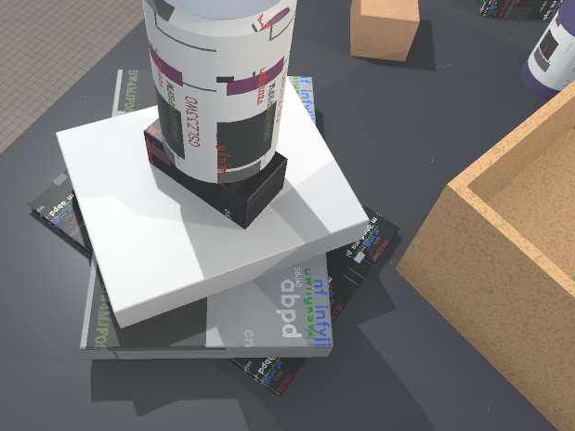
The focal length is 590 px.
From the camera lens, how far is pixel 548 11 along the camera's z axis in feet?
1.962

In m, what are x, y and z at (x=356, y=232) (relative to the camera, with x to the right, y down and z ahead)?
(0.047, 0.012, 0.403)

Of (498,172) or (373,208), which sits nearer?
(498,172)

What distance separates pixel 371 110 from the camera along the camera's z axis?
20.68 inches

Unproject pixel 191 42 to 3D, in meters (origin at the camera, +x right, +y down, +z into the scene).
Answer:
(-0.041, -0.074, 0.253)

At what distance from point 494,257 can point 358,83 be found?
9.71 inches

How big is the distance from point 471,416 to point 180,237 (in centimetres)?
22.9

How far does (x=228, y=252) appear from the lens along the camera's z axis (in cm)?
37.2

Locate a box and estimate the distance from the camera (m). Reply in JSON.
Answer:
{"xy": [187, 235], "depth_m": 0.375}

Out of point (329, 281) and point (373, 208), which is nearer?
point (329, 281)

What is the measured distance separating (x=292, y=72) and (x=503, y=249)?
0.276 m

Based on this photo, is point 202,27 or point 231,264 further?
point 231,264

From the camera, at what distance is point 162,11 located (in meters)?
0.250

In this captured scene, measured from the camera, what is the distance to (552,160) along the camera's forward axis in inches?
20.20

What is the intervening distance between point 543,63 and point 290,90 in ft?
0.812

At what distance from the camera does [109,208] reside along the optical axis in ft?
1.244

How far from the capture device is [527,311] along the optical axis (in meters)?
0.355

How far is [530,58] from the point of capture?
21.58 inches
